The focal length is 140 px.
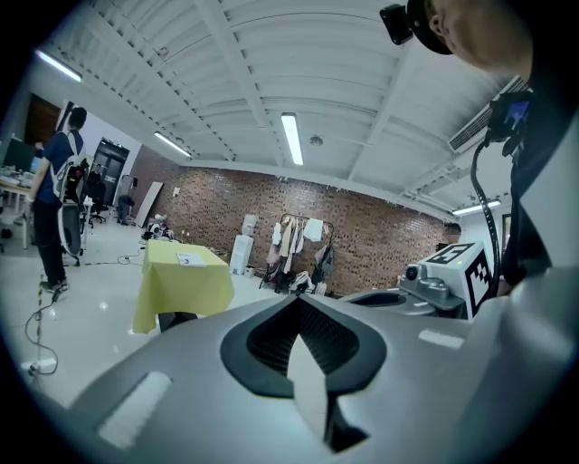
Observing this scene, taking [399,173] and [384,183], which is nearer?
[399,173]

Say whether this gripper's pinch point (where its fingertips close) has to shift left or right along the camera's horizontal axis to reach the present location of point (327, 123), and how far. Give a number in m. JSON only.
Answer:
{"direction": "right", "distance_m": 0.514}

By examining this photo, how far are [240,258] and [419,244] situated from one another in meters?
4.21

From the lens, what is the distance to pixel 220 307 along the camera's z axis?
1.07 metres

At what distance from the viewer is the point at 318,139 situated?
68.44 inches

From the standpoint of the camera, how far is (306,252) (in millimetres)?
2958

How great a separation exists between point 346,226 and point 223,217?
3009mm

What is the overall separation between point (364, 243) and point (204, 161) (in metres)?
5.08

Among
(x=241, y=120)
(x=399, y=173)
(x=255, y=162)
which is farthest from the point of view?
(x=255, y=162)

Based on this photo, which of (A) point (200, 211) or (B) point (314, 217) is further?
(A) point (200, 211)

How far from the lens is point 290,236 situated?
2.40 m

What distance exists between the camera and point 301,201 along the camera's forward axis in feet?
10.11

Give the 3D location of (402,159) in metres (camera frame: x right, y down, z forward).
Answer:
(1.951, -1.256, 1.910)

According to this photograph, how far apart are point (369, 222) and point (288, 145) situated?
2.45 metres

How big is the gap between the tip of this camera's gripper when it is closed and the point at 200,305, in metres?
1.29

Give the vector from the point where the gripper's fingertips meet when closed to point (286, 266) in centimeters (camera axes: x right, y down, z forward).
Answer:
(-14.0, 65.4, 237.1)

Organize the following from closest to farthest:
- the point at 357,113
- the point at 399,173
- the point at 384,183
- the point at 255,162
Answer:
the point at 357,113 → the point at 399,173 → the point at 384,183 → the point at 255,162

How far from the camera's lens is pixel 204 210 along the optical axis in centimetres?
340.5

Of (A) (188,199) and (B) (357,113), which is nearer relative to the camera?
(B) (357,113)

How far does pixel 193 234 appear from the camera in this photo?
337.4cm

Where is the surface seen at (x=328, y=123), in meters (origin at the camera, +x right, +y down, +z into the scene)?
(0.549, -1.633, 1.778)

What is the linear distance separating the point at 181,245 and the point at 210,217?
8.156 ft

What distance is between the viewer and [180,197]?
3.60 meters

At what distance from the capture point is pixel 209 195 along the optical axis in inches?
135.21

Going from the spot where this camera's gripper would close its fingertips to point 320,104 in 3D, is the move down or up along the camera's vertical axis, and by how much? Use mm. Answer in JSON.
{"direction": "up", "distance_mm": 1745}

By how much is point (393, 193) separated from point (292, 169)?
8.298 ft

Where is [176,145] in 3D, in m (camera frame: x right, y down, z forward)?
(-2.908, -2.084, 2.467)
